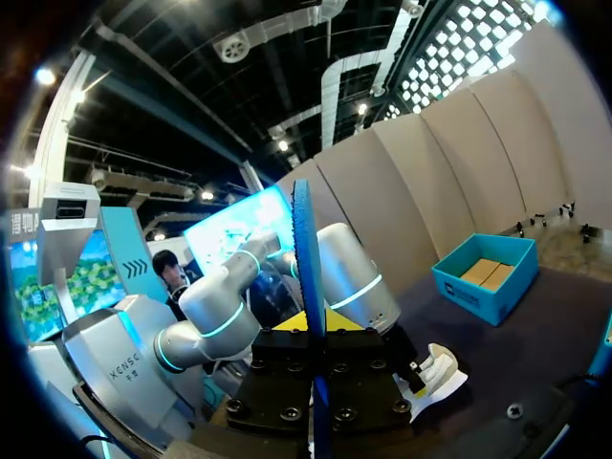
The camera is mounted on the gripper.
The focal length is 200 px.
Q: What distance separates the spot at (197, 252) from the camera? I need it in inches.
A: About 62.6 inches.
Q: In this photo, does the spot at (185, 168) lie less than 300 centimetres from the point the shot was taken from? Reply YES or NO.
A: NO.
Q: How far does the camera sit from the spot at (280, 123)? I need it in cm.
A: About 501.8 centimetres.
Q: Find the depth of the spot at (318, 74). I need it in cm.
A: About 387.0 centimetres.
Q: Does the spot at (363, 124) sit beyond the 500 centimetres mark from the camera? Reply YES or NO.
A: YES.
